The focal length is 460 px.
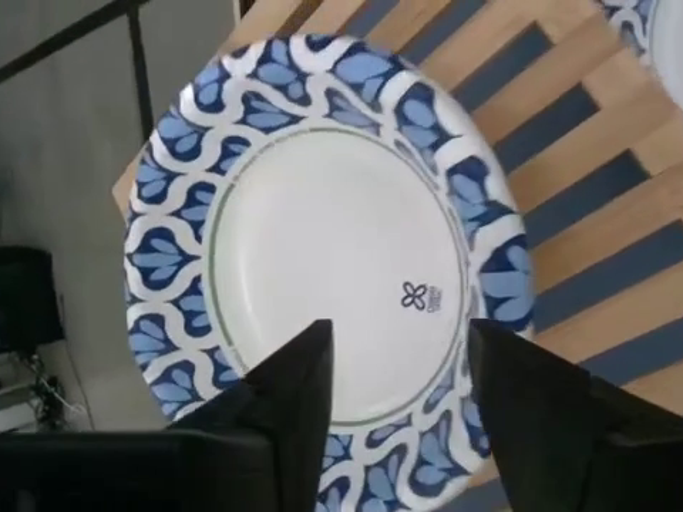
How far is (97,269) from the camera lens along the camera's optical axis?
6.379 feet

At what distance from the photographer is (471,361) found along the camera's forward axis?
0.101 metres

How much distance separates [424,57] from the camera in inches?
7.11

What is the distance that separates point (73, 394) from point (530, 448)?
2608 millimetres

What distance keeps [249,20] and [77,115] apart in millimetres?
2054

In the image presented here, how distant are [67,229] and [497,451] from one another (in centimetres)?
233.0

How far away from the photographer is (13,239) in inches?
93.59

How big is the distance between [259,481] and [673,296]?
0.143m

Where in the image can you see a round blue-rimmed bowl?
(327, 270)

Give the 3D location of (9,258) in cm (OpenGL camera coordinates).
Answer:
(-159.0, -1.1, -224.4)

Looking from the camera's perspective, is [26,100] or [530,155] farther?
[26,100]

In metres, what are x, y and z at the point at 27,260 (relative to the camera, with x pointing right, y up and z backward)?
(-1.530, -0.025, -2.286)

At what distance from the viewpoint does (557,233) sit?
15.8cm

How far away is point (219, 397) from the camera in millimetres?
69

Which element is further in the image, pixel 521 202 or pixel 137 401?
pixel 137 401

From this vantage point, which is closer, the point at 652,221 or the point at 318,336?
the point at 318,336

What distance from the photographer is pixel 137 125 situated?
5.574 ft

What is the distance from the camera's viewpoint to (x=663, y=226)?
0.459 feet
